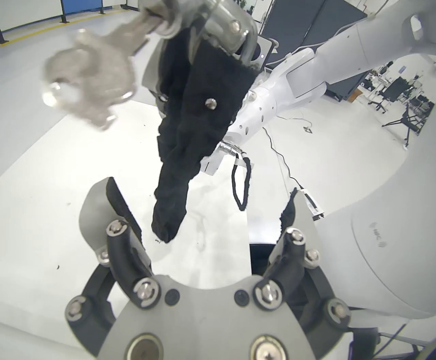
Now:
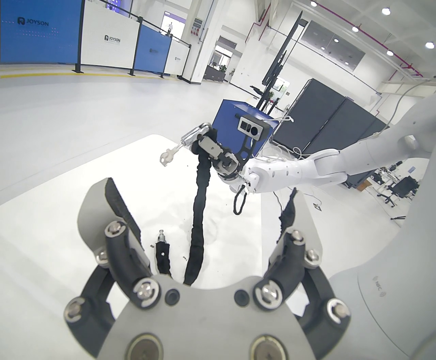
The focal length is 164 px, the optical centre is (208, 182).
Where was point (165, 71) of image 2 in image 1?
[104, 4]
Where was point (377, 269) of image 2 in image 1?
[376, 213]
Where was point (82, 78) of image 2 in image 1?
[8, 47]
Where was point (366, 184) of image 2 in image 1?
[357, 94]
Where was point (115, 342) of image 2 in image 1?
on the gripper
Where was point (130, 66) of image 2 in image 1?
[60, 12]
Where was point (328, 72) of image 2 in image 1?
out of view
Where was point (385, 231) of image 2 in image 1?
[376, 141]
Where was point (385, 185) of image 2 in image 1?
[375, 91]
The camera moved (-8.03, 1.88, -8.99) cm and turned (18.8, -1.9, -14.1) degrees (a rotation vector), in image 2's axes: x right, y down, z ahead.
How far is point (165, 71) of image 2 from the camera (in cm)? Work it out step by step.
In image 1: (104, 4)
Lens distortion: too large to triangulate
Depth by eye ≈ 477.1 cm
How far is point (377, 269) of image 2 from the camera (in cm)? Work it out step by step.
In image 1: (376, 213)
Lens distortion: too large to triangulate
Depth by eye ≈ 28.4 cm
